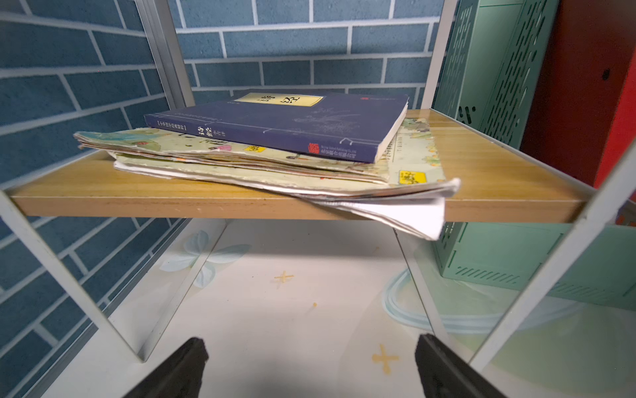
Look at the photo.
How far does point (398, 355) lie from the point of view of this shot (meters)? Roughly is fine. 0.20 m.
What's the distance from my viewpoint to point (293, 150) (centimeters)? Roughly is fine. 14 cm.
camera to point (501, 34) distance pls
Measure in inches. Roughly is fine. 12 in.
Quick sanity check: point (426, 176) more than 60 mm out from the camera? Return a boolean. True
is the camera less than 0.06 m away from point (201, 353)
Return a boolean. False
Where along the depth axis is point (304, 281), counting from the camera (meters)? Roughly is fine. 0.27 m.
